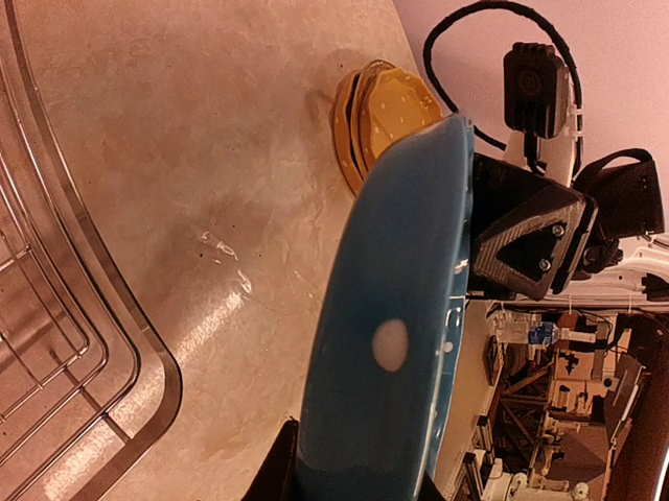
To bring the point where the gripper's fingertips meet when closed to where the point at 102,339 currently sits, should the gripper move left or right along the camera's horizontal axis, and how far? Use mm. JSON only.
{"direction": "left", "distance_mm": 148}

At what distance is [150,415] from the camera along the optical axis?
0.22 meters

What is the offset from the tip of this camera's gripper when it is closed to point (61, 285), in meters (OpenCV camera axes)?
(-0.164, -0.030, 0.083)

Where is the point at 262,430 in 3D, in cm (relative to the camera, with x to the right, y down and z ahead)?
(-6.5, 16.0, 29.9)

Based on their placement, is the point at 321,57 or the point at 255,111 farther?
the point at 321,57

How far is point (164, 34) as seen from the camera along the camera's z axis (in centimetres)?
22.6

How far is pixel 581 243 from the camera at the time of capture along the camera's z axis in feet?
0.59

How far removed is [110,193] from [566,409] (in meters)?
4.12

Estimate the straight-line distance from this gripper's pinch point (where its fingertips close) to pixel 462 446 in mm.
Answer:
819

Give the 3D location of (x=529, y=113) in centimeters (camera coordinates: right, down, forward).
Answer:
(11.1, -7.9, 18.2)

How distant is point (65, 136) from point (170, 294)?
0.424 ft

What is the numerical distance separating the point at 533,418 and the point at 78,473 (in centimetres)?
405.8

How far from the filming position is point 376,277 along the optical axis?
6.1 cm

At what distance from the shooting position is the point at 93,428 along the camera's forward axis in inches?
7.26

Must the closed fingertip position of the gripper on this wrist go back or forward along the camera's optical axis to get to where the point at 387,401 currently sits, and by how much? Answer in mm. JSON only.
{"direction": "back", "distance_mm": 39}

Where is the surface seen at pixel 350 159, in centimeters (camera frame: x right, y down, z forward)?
(1.6, -9.6, 37.6)

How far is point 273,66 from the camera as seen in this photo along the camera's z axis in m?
0.32

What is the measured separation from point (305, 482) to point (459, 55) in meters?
0.70

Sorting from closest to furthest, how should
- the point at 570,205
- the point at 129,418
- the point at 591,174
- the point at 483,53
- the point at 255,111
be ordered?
1. the point at 570,205
2. the point at 129,418
3. the point at 591,174
4. the point at 255,111
5. the point at 483,53

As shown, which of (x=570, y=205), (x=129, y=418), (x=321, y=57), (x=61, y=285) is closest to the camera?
(x=570, y=205)

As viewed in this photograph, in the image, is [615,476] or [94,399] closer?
[94,399]

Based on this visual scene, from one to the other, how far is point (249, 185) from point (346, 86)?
173 millimetres

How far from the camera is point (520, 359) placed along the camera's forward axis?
3.33m

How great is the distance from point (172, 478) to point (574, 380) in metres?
4.14

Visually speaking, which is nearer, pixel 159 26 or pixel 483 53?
pixel 159 26

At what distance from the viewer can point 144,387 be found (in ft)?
0.71

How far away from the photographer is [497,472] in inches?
36.87
